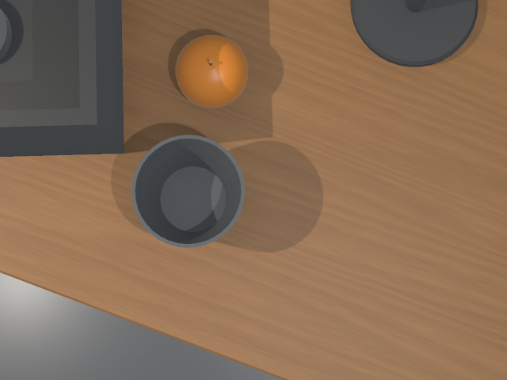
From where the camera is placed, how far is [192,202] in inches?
36.64

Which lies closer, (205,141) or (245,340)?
(205,141)

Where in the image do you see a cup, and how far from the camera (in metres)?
(188,191), 0.931 metres

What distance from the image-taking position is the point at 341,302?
927 millimetres

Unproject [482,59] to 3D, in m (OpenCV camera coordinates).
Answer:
(0.205, -0.117, 0.948)

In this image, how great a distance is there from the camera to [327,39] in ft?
3.112

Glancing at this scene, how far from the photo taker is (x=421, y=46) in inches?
36.78

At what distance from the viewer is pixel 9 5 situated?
3.106 ft

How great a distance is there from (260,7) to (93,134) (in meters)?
0.221

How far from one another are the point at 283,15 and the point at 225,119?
0.108m

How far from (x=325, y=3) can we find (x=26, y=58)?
0.272 metres

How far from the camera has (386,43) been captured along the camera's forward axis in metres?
0.934

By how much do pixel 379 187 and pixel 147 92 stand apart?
223 millimetres

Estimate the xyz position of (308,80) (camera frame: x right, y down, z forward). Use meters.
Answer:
(0.049, -0.098, 0.945)

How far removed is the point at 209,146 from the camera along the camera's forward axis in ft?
2.837

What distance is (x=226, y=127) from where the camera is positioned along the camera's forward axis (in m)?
0.941
